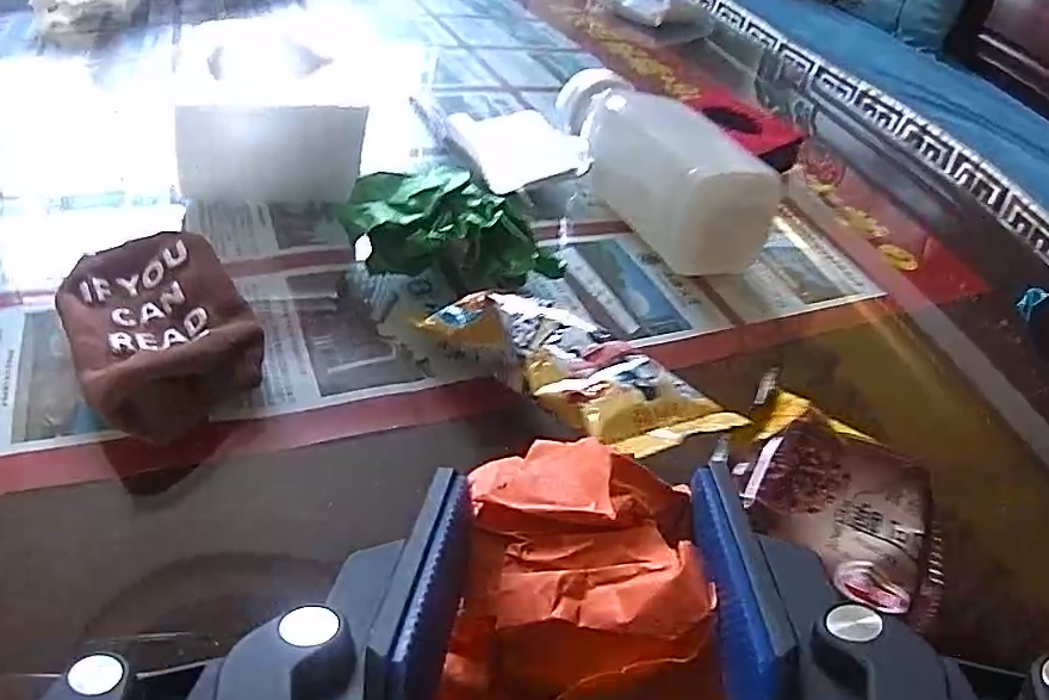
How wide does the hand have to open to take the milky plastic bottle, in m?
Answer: 0.061 metres
